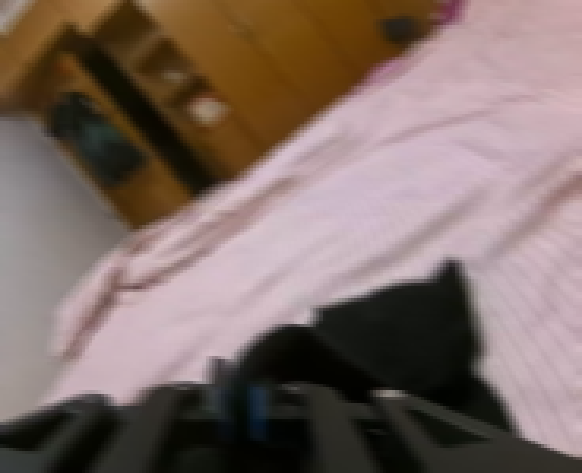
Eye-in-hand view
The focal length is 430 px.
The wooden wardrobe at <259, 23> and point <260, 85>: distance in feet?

1.4 feet

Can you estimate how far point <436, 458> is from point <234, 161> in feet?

9.9 feet

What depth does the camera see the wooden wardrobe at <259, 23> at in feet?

8.3 feet

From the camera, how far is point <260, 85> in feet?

8.8 feet

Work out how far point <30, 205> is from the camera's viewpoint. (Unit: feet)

8.6 feet

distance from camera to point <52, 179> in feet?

9.8 feet

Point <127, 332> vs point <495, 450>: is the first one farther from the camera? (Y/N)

Y

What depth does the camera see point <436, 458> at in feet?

0.2 feet

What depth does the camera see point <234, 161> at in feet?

9.9 feet

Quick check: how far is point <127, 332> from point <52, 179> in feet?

8.7 feet

